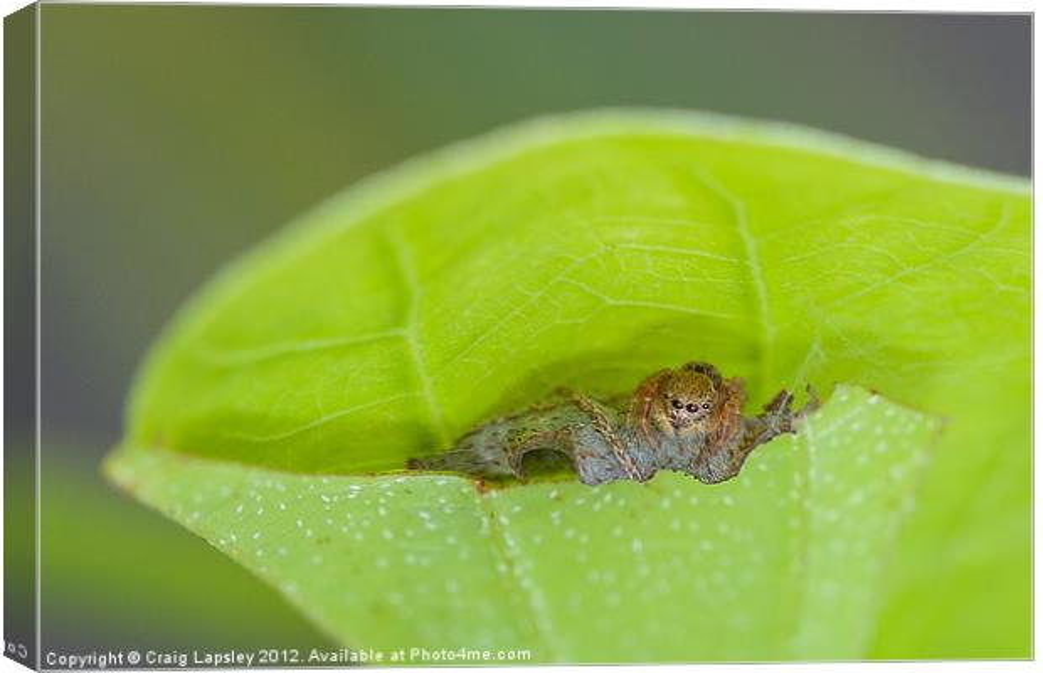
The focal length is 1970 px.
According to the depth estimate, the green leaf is three inches from the camera.
